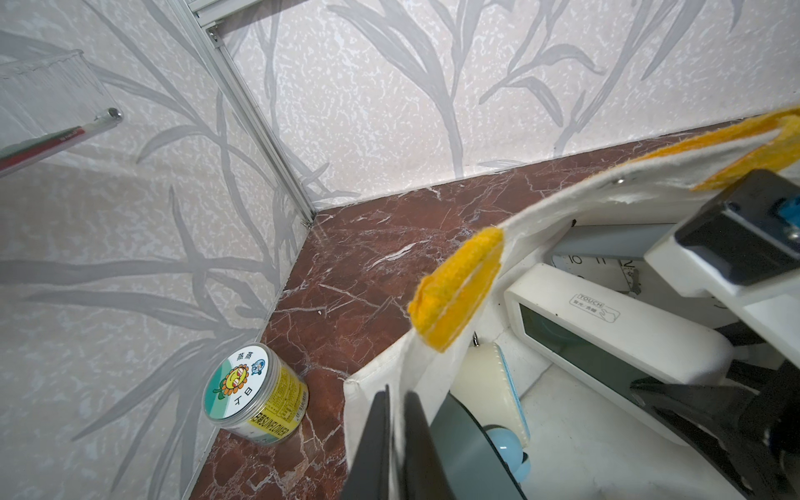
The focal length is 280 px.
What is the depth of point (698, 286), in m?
0.13
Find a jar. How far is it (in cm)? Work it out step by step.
Pixel: (256, 393)
Edges: (219, 365), (292, 432)
Size in the image = √((292 - 219)² + (432 - 365)²) = 99 px
True size ≈ 11.2 cm
Depth = focal length · true size / size in the image = 280 · 11.2 / 99 = 31.7 cm
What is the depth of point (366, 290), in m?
0.46
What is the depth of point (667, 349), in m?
0.18
